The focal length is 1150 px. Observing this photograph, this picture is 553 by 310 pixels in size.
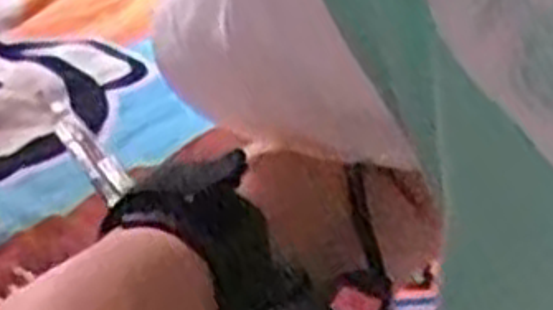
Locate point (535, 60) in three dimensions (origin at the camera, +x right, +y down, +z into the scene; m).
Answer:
(0.062, -0.023, 0.281)

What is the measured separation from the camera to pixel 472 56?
0.917 ft

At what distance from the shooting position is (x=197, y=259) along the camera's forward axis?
0.31m

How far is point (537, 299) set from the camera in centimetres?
30.0

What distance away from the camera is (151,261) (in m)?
0.30

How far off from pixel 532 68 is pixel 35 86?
3.047 feet

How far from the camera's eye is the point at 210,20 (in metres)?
0.36

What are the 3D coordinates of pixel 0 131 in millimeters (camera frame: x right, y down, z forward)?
(-264, -23, 1091)

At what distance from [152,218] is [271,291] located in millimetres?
39

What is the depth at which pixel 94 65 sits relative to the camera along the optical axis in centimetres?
122.3

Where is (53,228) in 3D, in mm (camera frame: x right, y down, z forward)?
(-187, 62, 960)

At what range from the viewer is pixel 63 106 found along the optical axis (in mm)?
1128

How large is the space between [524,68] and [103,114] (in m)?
0.87

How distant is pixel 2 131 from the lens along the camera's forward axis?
3.584ft

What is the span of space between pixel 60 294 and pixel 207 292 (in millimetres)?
52

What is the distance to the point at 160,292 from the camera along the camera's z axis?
296mm

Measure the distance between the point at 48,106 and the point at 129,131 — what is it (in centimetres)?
9.2
